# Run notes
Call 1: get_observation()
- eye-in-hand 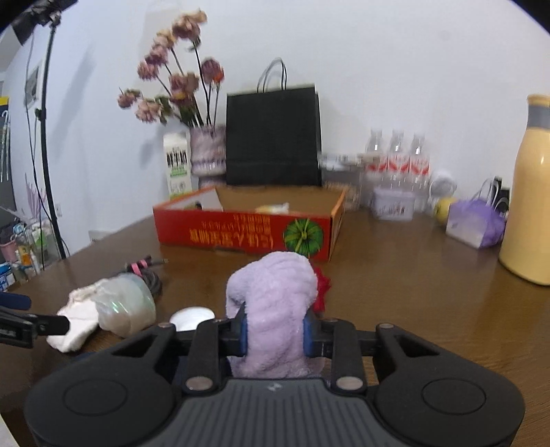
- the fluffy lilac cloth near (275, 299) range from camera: 4.7 in.
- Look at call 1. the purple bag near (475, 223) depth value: 15.4 in.
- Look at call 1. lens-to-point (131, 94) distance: 23.5 in.
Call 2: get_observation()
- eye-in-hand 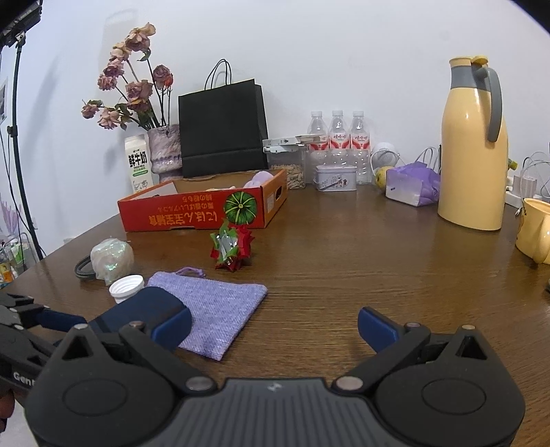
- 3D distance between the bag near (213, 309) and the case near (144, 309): 2.6 in.
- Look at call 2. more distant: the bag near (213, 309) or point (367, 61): Point (367, 61).
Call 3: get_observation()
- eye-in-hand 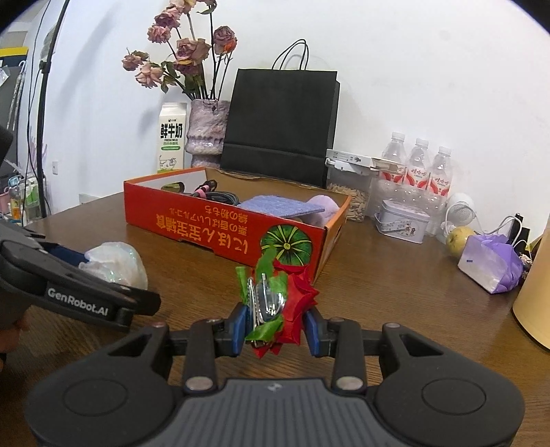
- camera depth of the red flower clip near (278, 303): 5.1 in.
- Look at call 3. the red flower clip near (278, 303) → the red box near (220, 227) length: 7.6 in.
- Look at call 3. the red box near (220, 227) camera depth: 11.9 in.
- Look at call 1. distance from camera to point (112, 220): 41.6 in.
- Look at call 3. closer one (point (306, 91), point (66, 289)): Point (66, 289).
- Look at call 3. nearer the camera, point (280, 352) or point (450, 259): Point (280, 352).
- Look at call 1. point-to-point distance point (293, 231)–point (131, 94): 27.6 in.
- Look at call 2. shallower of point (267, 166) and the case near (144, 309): The case near (144, 309).
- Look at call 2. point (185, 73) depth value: 27.0 in.
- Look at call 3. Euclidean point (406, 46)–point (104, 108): 45.5 in.
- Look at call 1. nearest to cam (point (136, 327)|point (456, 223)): Point (136, 327).
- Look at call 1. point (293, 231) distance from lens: 14.2 in.
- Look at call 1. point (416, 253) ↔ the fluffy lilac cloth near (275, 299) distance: 14.2 in.
